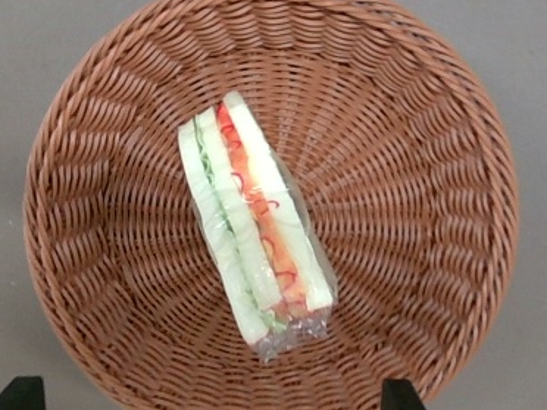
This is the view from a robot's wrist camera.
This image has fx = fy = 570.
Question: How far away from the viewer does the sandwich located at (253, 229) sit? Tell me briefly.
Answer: The sandwich located at (253, 229) has a depth from the camera of 28.8 centimeters.

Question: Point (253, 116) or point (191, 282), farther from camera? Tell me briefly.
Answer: Between point (253, 116) and point (191, 282), the object deeper in the scene is point (191, 282).

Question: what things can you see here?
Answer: i can see a wrapped sandwich, a round woven basket, a grey surface and two black gripper tips at the bottom edge.

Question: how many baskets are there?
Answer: there's one basket.

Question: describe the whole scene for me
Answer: a sandwich in clear plastic wrap lies in a round, reddish-brown woven basket, seen from above. the basket sits on a plain grey surface. two black gripper tips poke in at the bottom of the view.

